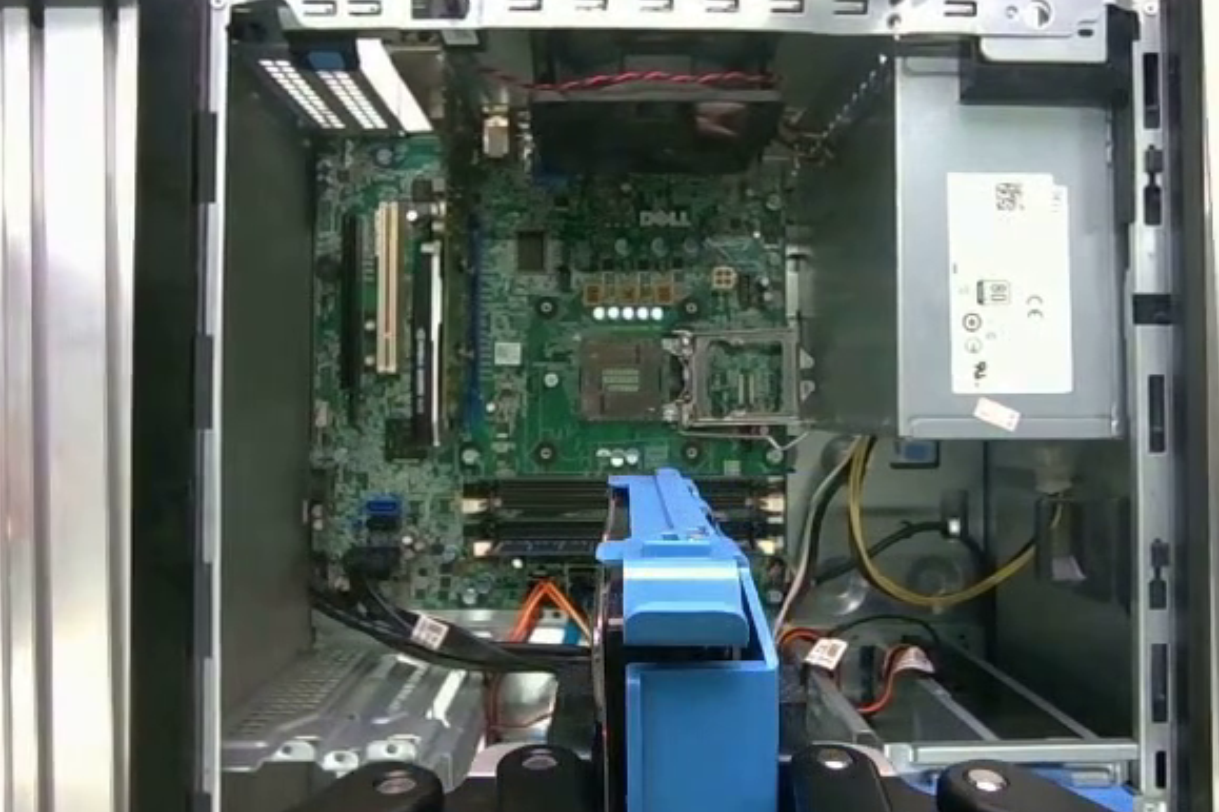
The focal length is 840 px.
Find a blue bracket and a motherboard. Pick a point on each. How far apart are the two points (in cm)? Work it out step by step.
Blue bracket: at (700, 712), depth ≈ 11.6 cm
Motherboard: at (531, 333), depth ≈ 43.0 cm
Gap in the image plane ≈ 9.1 cm
Depth gap = 43.0 − 11.6 = 31.4 cm
Distance = √(gap in the image plane² + depth gap²) = √(9.1² + 31.4²) = 32.7 cm
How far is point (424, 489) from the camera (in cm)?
42.6
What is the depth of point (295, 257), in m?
0.40
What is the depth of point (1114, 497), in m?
0.30
